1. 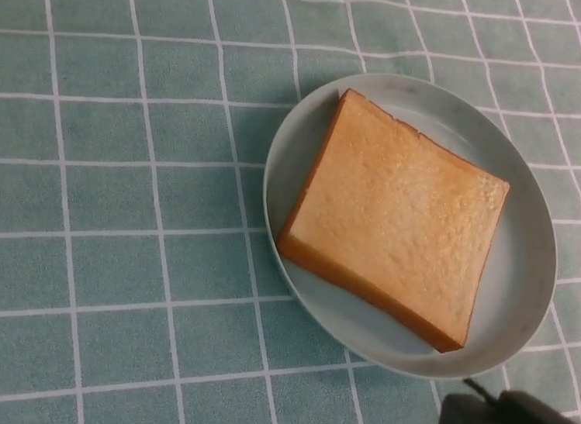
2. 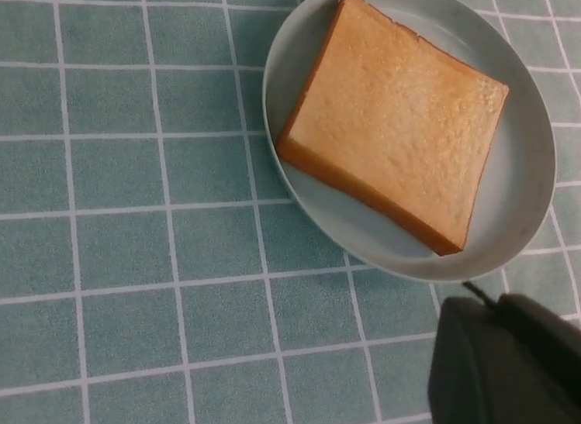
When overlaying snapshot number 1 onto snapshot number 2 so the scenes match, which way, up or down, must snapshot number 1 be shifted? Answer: up
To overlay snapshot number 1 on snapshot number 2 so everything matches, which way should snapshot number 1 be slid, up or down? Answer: up
